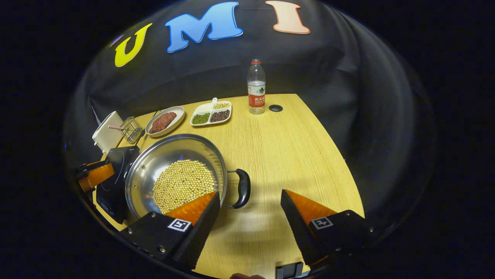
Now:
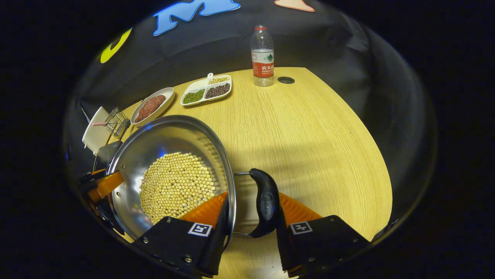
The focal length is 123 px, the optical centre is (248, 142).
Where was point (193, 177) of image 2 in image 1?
[199, 177]
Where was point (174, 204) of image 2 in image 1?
[183, 195]
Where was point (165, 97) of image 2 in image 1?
[176, 115]
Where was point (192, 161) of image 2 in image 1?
[199, 166]
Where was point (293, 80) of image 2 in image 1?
[281, 108]
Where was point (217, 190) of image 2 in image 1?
[216, 185]
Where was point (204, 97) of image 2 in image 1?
[209, 121]
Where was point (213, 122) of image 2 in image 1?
[215, 142]
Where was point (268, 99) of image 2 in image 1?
[257, 126]
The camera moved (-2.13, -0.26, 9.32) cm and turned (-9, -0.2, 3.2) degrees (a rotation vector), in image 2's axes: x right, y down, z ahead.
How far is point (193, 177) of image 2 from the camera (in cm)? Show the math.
Same point in image 1: (199, 177)
Lens distortion: too large to triangulate
Estimated depth ~ 17.8 cm
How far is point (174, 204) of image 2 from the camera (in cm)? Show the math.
Same point in image 1: (183, 195)
Lens distortion: too large to triangulate
Estimated depth ~ 14.9 cm
